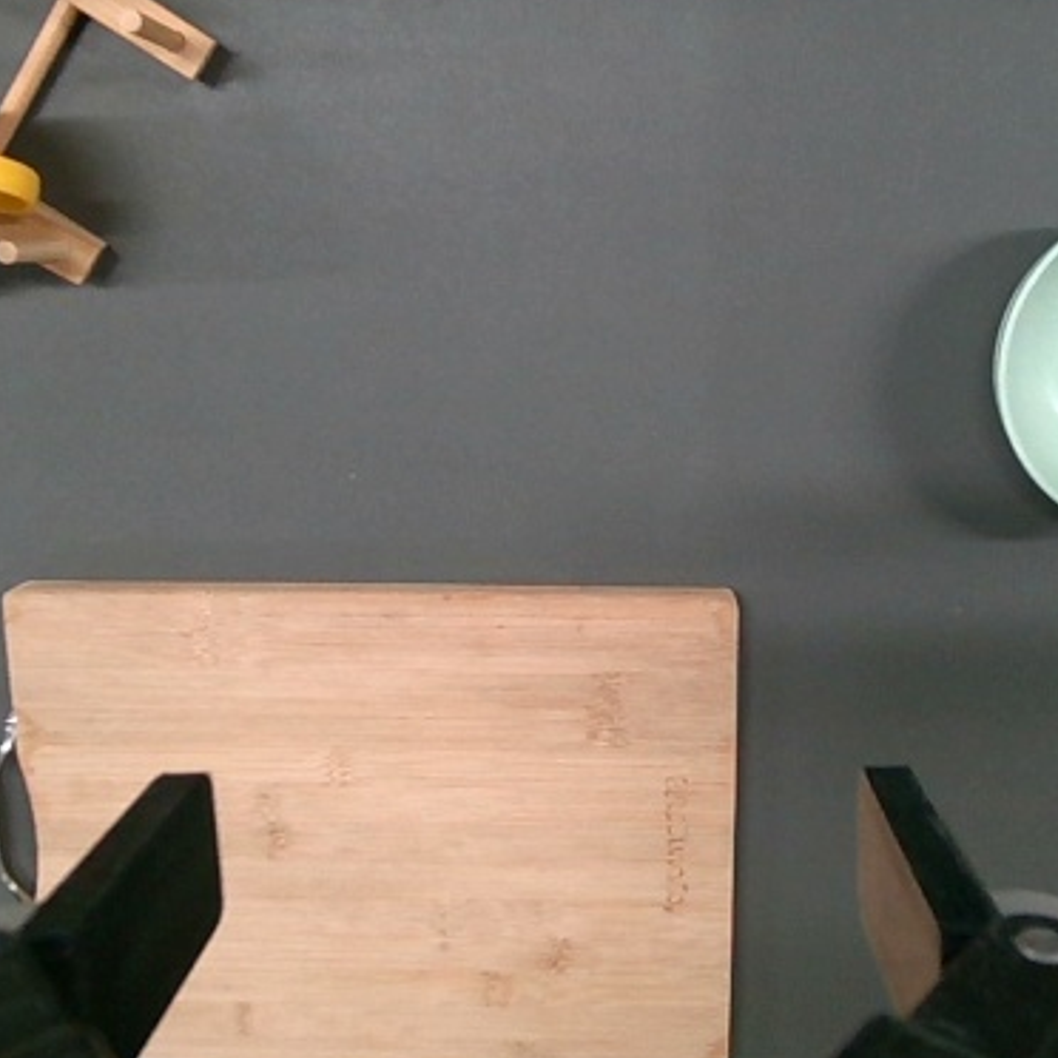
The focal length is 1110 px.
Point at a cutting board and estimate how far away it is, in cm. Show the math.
Location: (479, 780)
Endpoints: (38, 824), (732, 832)
Size in pixels = √((732 - 38)² + (832 - 824)²) = 694 px
Actual size ≈ 32.3 cm
Distance from the camera = focal length · actual size / size in pixels = 1110 · 32.3 / 694 = 51.7 cm
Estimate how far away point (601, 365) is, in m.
0.482
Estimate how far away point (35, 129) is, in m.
0.472
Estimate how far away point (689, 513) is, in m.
0.492
